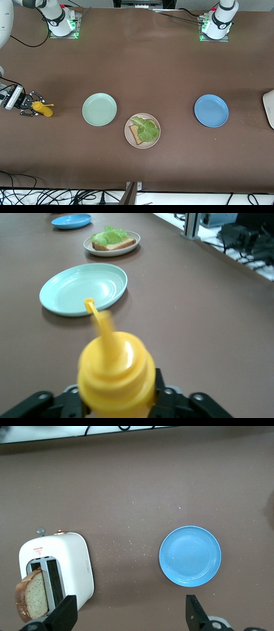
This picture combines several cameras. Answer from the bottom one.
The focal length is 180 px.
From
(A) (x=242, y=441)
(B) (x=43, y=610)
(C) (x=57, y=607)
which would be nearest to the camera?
(C) (x=57, y=607)

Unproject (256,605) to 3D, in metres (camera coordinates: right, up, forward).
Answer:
(0.398, -0.260, 0.595)

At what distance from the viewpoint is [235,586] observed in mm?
599

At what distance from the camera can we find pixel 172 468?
0.605 m

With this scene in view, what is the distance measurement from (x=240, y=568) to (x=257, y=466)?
0.341 metres

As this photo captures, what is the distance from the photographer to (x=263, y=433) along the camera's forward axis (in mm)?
585

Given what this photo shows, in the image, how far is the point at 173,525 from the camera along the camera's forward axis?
608 mm

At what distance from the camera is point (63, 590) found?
1.530ft

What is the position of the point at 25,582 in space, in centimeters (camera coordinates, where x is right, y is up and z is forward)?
(-24.8, -12.0, 41.6)

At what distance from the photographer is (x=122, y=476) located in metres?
0.615

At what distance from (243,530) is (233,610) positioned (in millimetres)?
271

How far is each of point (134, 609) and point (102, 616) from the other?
11.2 cm

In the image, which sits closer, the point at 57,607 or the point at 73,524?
the point at 57,607

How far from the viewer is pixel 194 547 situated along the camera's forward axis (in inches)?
23.49

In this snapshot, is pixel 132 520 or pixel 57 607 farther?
pixel 132 520

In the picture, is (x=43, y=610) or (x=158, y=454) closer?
(x=43, y=610)

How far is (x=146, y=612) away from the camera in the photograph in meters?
0.617

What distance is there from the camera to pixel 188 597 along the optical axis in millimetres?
137

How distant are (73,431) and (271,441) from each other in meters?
0.653

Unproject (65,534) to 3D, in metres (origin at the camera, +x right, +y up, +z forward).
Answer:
(-0.207, -0.019, 0.544)

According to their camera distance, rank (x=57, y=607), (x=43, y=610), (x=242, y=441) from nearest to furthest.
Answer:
(x=57, y=607) < (x=43, y=610) < (x=242, y=441)

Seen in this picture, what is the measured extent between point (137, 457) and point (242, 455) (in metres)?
0.347

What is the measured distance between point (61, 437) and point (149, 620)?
2.249 feet
